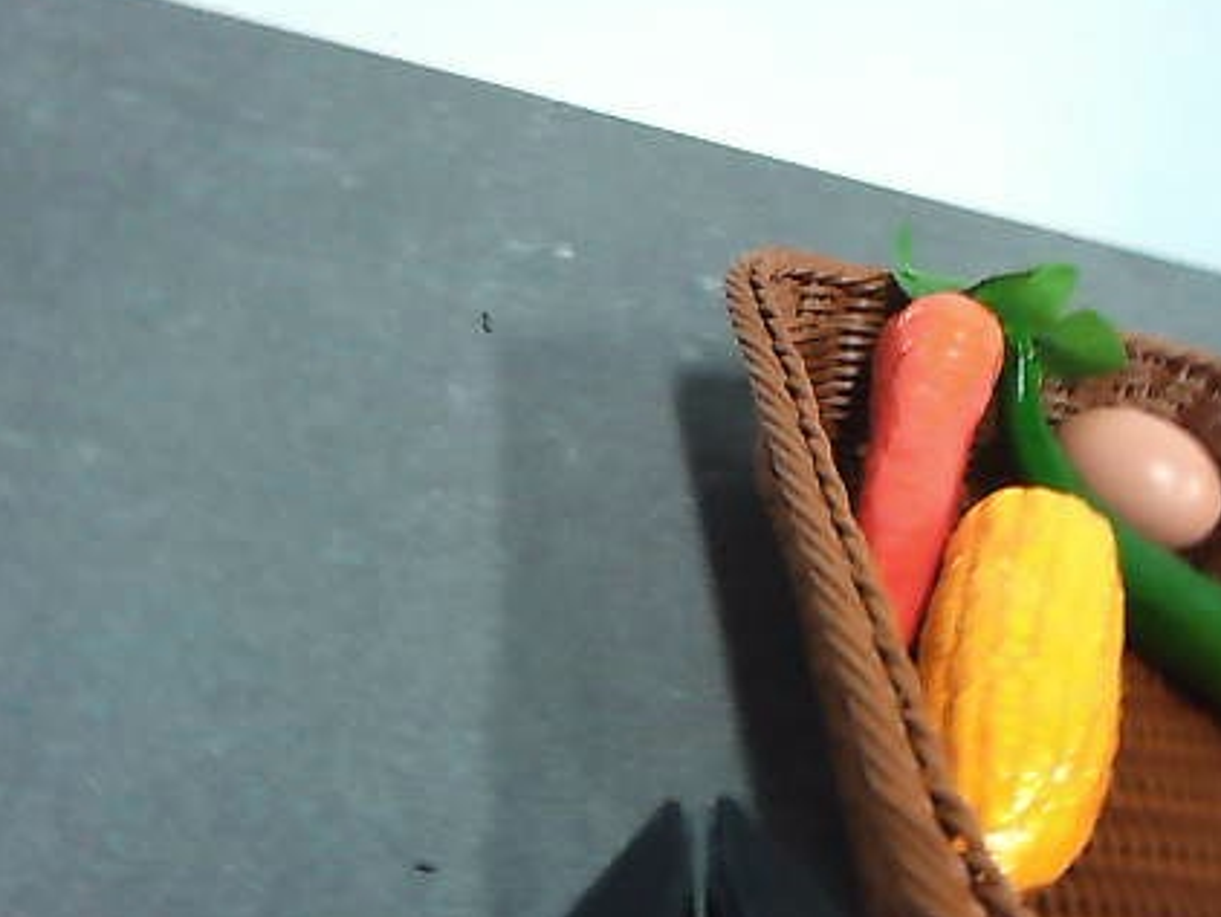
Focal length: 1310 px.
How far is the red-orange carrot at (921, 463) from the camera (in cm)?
37.6
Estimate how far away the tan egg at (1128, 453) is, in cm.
41.7
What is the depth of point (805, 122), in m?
0.724
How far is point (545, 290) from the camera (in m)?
0.505
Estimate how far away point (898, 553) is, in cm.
34.5
